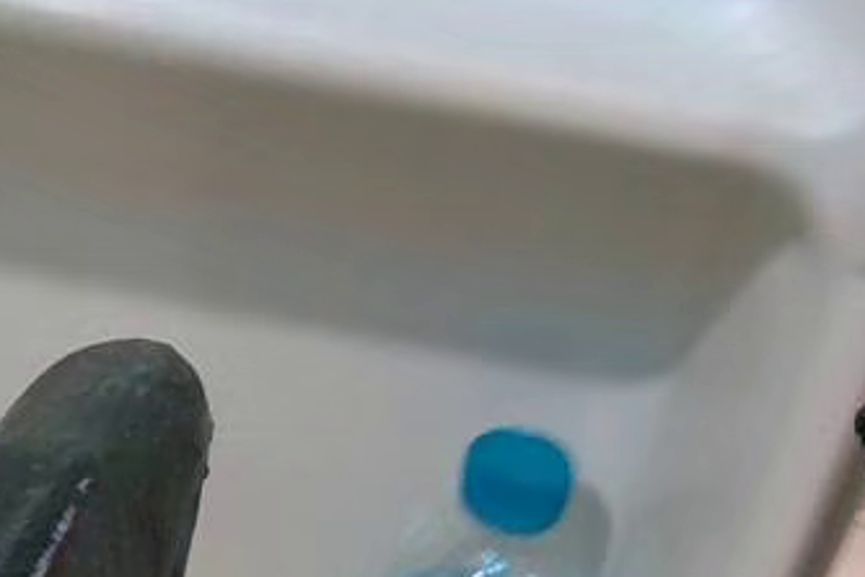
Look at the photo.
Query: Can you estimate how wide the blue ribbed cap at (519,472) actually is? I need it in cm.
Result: 2.8 centimeters
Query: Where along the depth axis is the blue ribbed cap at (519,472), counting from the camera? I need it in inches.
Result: 10.4 inches
